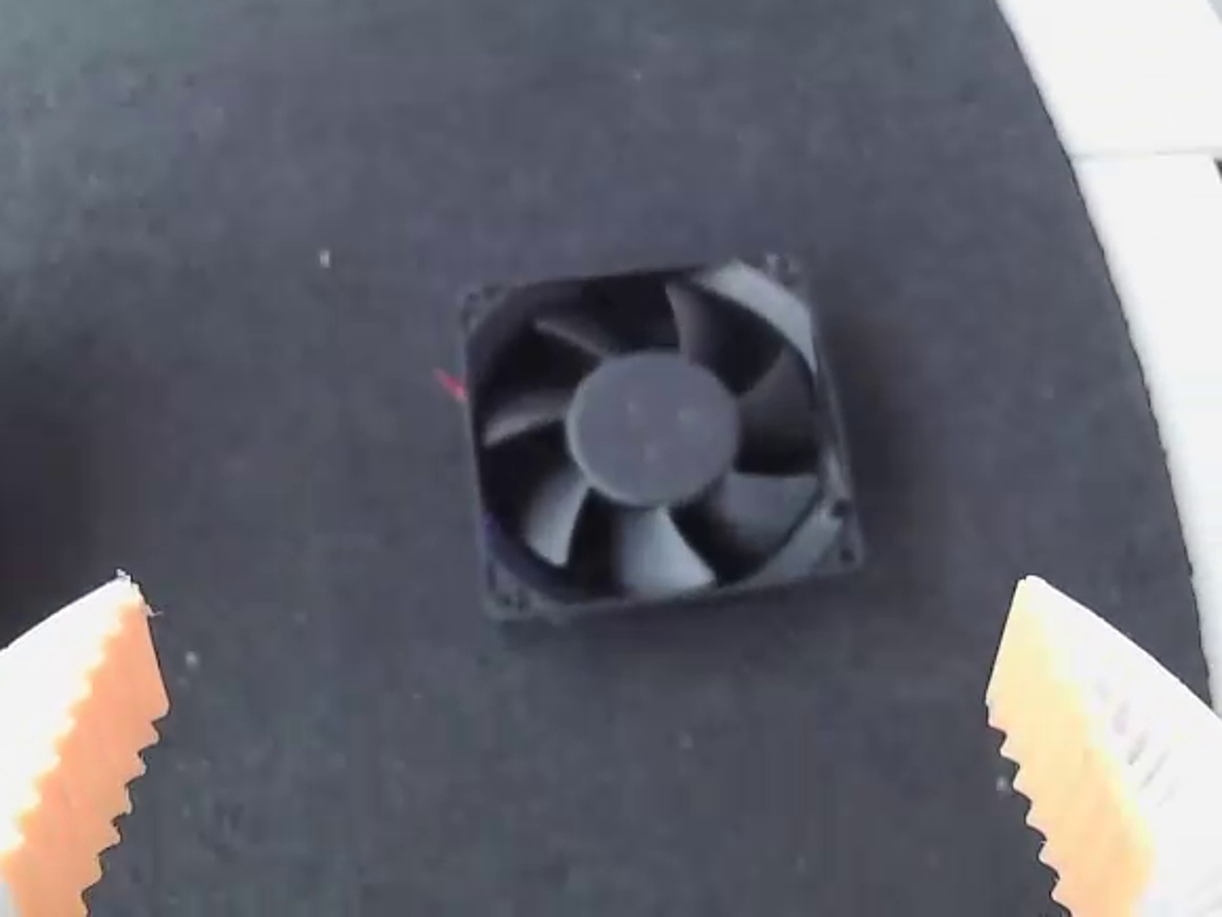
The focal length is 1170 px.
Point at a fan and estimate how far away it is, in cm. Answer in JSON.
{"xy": [658, 452], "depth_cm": 28.9}
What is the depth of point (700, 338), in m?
0.30
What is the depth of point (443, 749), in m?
0.29
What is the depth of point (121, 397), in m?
0.32
